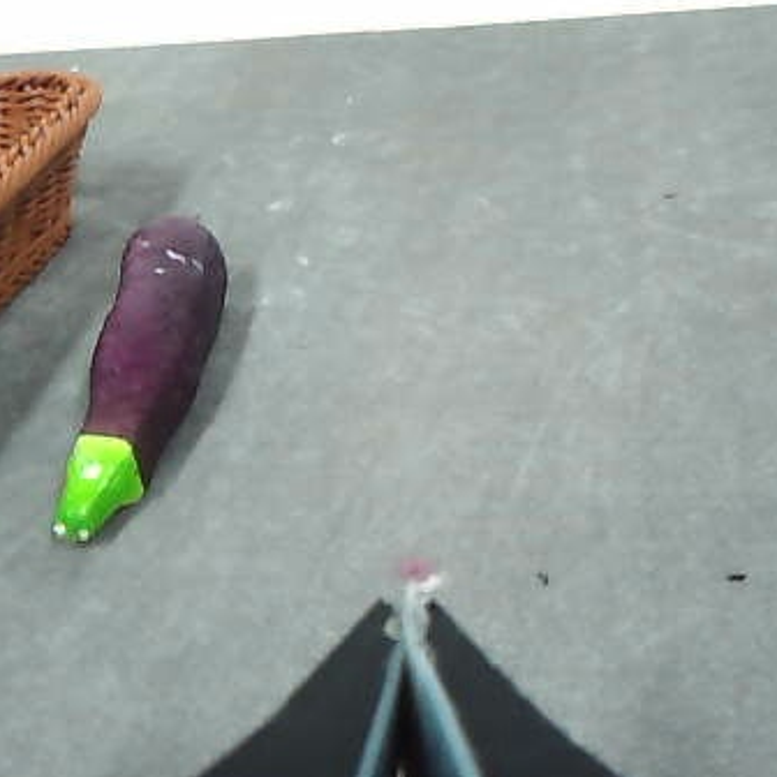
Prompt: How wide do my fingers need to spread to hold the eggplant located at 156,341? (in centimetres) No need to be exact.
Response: It measures about 4 centimetres.

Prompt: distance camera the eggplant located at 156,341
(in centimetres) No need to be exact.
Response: Roughly 35 centimetres.

